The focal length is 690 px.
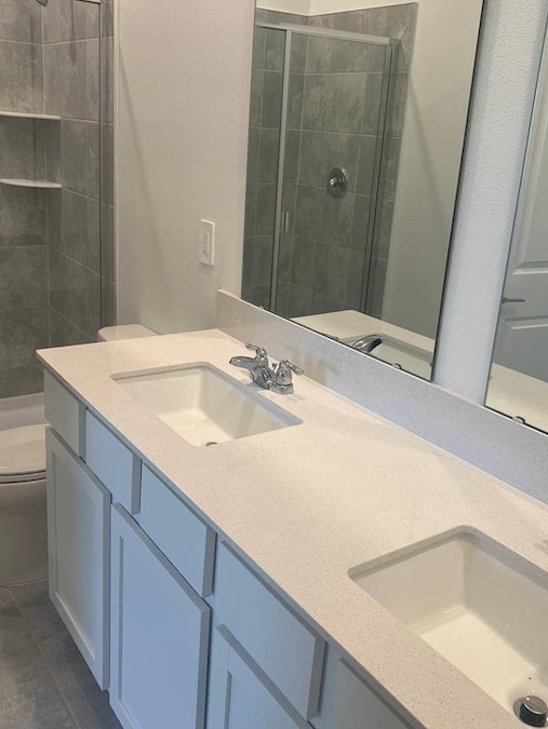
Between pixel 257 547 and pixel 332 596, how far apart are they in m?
0.15

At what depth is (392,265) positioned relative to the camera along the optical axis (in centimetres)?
153

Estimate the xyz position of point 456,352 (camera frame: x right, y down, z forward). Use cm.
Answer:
(37, -2, 139)

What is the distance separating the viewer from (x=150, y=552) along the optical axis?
141cm

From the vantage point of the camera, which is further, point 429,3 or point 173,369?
point 173,369

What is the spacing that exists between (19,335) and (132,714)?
2.11 meters

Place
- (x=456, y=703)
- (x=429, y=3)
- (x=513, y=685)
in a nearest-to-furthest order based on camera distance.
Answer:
(x=456, y=703) → (x=513, y=685) → (x=429, y=3)

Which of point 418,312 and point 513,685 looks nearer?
point 513,685

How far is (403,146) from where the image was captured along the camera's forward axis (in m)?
1.45

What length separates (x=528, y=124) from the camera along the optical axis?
3.87 ft

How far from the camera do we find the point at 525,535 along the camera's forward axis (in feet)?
3.68

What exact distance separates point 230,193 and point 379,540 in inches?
49.3

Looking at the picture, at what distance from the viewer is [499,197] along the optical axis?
1255mm

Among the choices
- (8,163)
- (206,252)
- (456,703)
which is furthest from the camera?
(8,163)

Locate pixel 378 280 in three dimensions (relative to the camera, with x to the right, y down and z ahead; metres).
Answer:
(0.24, -0.19, 1.58)

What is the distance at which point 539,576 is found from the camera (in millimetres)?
1042

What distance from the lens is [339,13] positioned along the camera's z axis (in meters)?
1.59

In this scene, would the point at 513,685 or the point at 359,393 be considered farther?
the point at 359,393

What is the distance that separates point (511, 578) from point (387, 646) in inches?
12.4

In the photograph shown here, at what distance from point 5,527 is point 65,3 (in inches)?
78.7

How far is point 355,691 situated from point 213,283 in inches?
58.3

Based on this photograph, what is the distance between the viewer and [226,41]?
1937 millimetres

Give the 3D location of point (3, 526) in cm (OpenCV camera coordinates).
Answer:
(-87, 52, 230)
